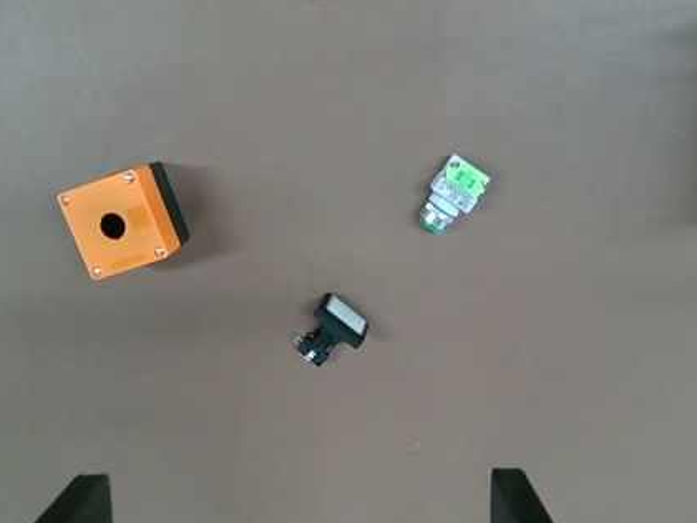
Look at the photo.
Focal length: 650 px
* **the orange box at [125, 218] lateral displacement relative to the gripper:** left: 16.8 centimeters
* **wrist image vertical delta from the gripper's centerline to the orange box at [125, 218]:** up: 5.1 centimeters
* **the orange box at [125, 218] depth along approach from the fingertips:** 36.0 centimeters
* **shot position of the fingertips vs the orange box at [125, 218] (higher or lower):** lower
